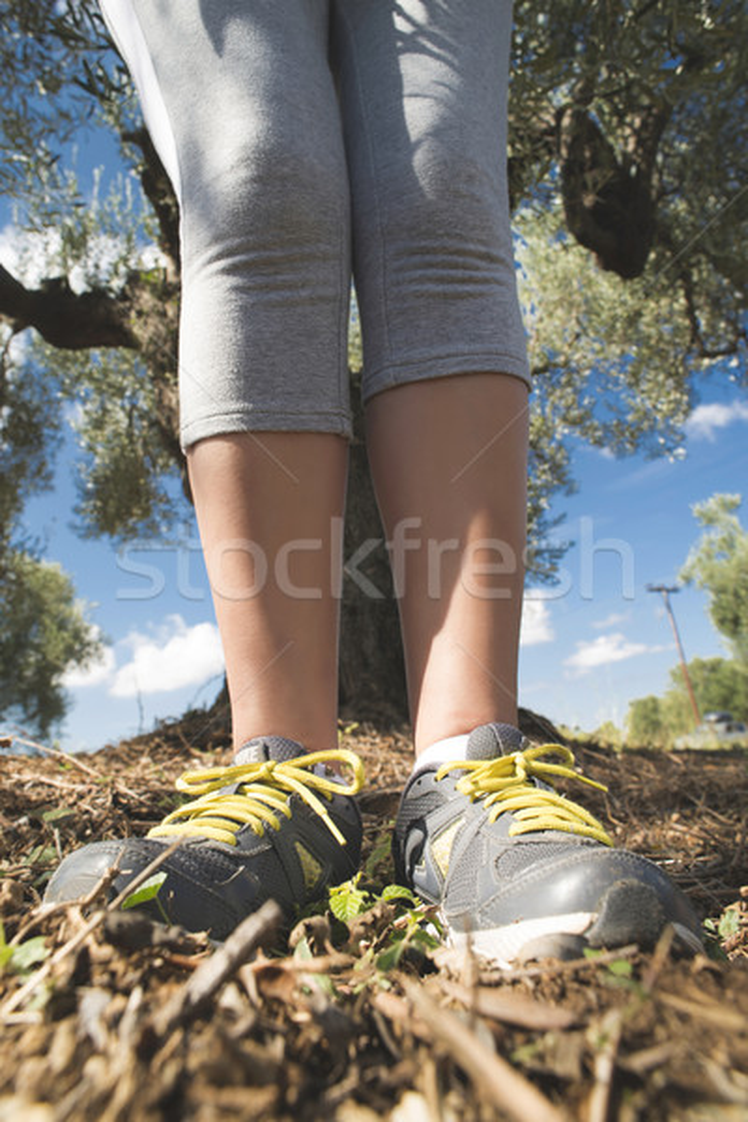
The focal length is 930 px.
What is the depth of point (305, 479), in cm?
60.5
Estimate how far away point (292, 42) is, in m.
0.63
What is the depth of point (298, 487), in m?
0.60
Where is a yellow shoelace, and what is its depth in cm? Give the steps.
Position in the image: (257, 795)
Edges: (148, 833), (361, 771)
Apparent size = √((361 - 148)² + (833 - 771)²) = 222 px
True size ≈ 13.1 cm
Depth = focal length · true size / apparent size = 930 · 13.1 / 222 = 54.9 cm
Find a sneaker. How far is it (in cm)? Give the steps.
Position in the image: (240, 838)
Edges: (45, 898), (359, 790)
Apparent size = √((359 - 45)² + (898 - 790)²) = 332 px
True size ≈ 19.0 cm
Depth = focal length · true size / apparent size = 930 · 19.0 / 332 = 53.2 cm
